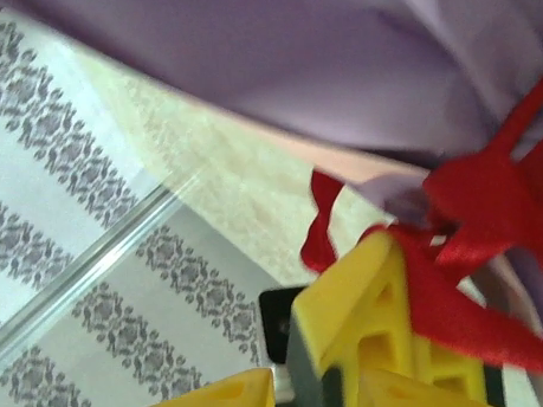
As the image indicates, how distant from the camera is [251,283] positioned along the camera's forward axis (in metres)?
0.773

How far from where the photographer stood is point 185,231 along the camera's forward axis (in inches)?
32.22

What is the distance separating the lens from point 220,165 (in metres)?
0.455

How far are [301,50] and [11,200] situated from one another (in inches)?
22.71

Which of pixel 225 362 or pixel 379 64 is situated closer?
pixel 379 64

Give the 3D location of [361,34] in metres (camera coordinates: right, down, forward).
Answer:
(0.022, -0.042, 0.115)

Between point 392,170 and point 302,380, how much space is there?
6.3cm

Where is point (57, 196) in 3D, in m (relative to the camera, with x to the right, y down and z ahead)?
(-0.287, -0.008, 0.653)

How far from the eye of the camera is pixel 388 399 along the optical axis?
7.4 cm

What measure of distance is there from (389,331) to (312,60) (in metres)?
0.072

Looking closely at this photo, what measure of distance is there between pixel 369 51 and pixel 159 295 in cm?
71.6

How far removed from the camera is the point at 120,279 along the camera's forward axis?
2.583 feet

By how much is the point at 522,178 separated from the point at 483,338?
0.038 m

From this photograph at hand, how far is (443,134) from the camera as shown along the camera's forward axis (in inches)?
4.35

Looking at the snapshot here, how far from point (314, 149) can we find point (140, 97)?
392 mm

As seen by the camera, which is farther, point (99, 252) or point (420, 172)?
point (99, 252)

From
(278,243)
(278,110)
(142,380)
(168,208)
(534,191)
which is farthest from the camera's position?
(168,208)

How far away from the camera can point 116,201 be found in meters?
0.756

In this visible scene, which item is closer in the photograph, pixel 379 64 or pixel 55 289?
pixel 379 64

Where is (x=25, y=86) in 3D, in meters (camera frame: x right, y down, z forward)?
(-0.256, -0.121, 0.510)

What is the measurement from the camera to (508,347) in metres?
0.098

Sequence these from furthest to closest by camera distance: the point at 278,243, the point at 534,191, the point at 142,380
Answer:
1. the point at 142,380
2. the point at 278,243
3. the point at 534,191

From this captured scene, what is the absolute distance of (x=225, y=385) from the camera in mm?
82
